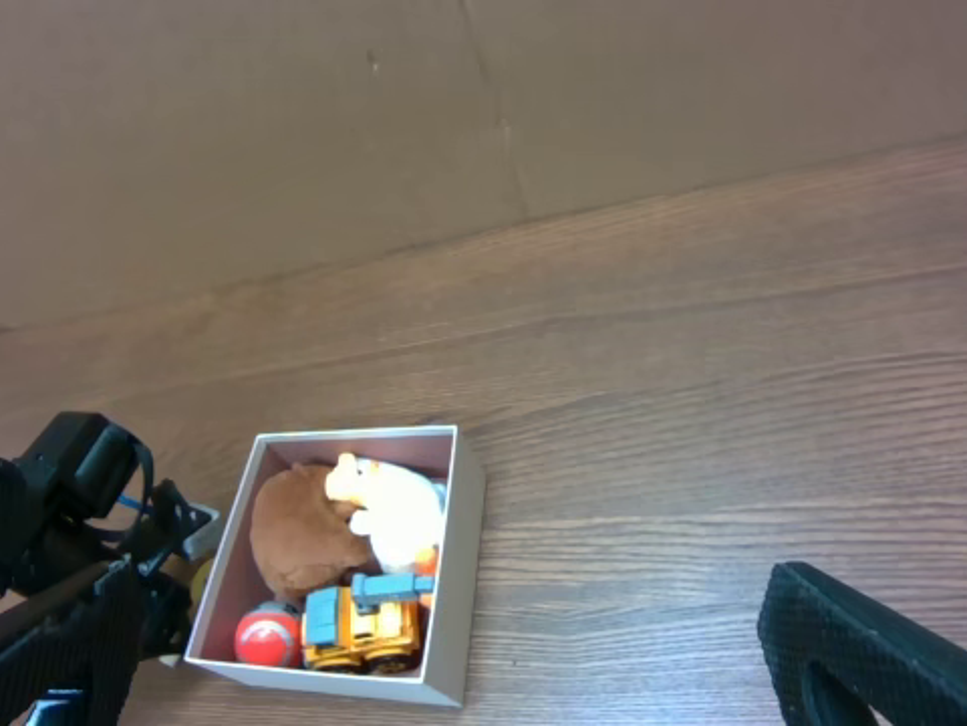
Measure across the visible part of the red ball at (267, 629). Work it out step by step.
Physical span ≈ 4.5 cm
Endpoints: (267, 603), (267, 664)
Span in pixels = 664 − 603 = 61 px
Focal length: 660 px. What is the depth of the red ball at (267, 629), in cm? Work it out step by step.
Distance = focal length × physical span ÷ span in pixels = 660 × 4.5 ÷ 61 = 48.7 cm
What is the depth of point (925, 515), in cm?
46.0
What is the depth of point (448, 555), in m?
0.489
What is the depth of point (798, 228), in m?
0.642
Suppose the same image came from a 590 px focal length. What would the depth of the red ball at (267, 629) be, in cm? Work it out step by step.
Distance = focal length × physical span ÷ span in pixels = 590 × 4.5 ÷ 61 = 43.5 cm
